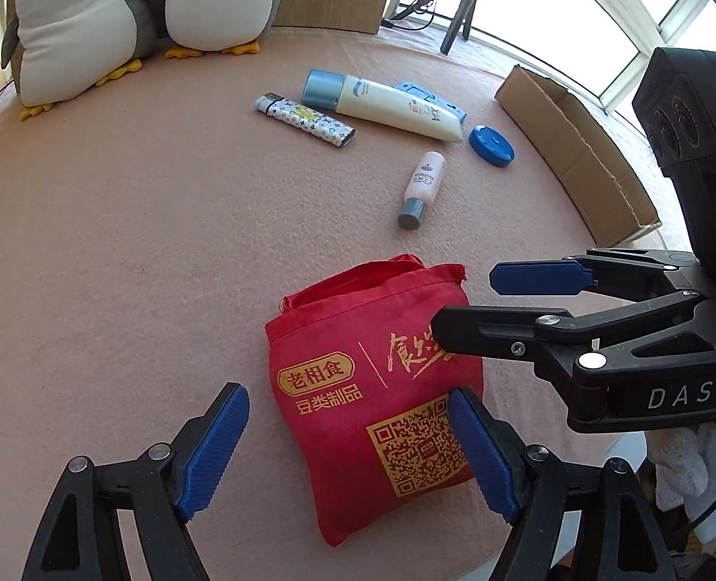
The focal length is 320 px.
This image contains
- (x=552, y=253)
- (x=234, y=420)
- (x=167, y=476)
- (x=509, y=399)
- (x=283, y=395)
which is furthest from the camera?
(x=552, y=253)

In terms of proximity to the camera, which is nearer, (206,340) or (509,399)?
(206,340)

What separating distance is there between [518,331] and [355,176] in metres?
0.157

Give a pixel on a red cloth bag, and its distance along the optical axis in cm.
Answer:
(374, 387), 11.4 cm

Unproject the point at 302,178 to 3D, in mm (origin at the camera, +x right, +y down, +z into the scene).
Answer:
(-36, -74, 196)

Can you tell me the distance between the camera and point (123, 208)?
15.3 cm

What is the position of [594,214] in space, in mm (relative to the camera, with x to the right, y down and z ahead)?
(265, -88, 271)

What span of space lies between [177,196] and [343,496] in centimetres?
18.7

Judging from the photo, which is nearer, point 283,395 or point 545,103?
point 283,395

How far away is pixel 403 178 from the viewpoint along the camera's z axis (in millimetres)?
222

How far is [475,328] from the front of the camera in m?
0.109

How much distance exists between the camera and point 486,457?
77 millimetres

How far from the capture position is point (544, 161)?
313 millimetres

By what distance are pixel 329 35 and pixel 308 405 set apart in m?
0.428

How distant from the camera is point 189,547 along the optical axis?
0.040m

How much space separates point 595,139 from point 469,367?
0.484 meters

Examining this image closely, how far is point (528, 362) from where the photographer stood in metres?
0.189

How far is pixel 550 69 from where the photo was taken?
584 mm

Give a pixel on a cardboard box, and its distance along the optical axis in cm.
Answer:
(577,152), 26.4 cm
